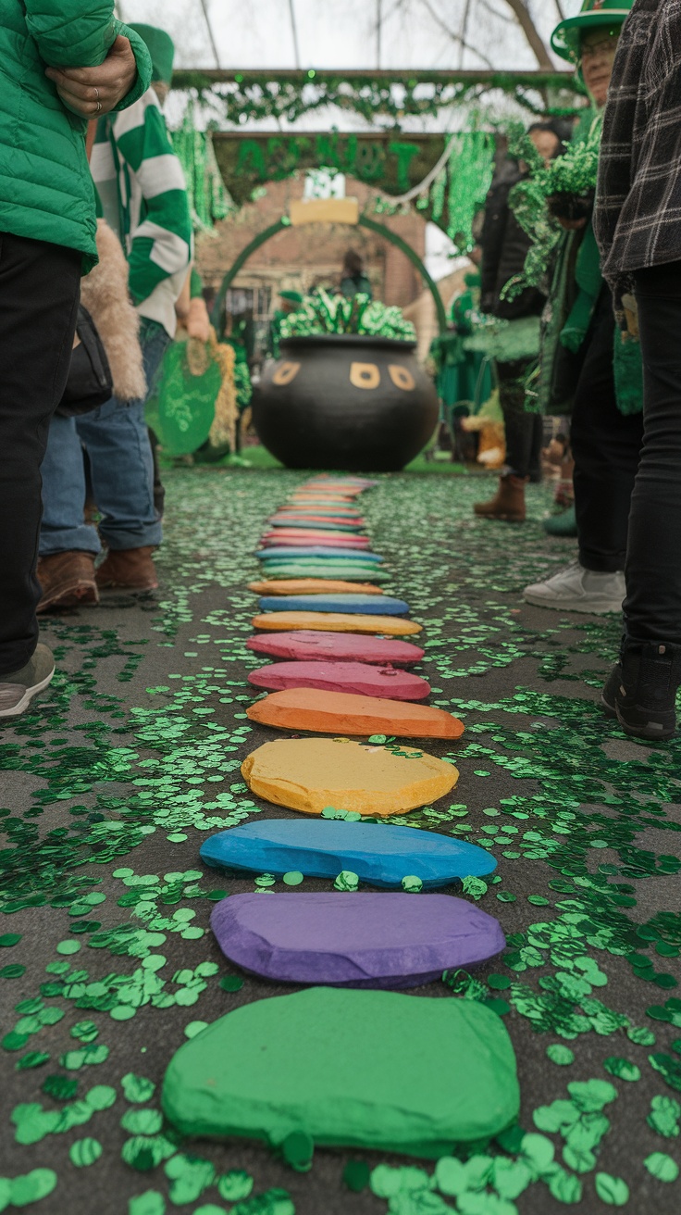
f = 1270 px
further back: the person wearing green near 120,423 or the blue painted stepping stone near 346,851: person wearing green
the purple painted stepping stone near 353,937 end-to-end length (meters): 0.3
the purple painted stepping stone near 353,937 depth value (meters): 1.5
